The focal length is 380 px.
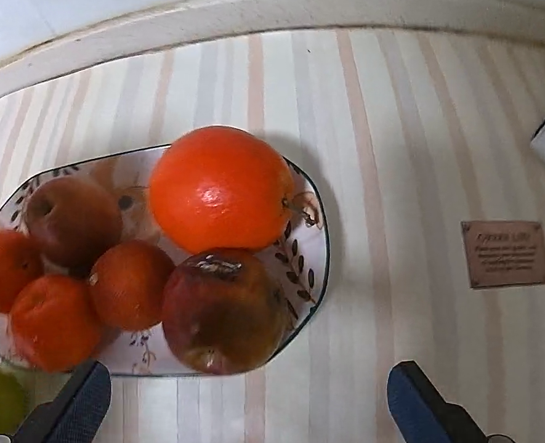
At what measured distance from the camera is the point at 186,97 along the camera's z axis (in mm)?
320

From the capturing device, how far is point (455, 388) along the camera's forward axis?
0.209 metres

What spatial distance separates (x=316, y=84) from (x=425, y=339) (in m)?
0.218

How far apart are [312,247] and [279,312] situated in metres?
0.054

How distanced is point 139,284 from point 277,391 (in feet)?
0.352

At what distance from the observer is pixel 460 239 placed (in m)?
0.247

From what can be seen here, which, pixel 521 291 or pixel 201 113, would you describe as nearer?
pixel 521 291

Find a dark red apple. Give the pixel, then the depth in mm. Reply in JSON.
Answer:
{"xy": [229, 311], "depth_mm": 176}

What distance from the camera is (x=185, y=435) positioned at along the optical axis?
214mm

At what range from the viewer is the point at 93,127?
0.321 meters

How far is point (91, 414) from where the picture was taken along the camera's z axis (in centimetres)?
8.7

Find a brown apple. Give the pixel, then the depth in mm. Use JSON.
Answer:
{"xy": [73, 219], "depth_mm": 213}

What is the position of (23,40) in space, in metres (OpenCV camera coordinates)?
(-0.264, -0.207, 0.316)

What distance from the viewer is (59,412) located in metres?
0.073

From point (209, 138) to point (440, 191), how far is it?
0.560ft

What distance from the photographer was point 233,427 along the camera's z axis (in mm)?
214

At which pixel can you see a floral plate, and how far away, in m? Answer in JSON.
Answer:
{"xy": [315, 237], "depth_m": 0.231}

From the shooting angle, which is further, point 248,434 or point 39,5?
point 39,5

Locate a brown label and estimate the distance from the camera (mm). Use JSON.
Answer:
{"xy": [506, 254], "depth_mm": 239}

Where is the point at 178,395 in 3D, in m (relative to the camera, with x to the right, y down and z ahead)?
(-0.061, 0.113, 0.224)

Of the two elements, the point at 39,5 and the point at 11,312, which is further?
the point at 39,5
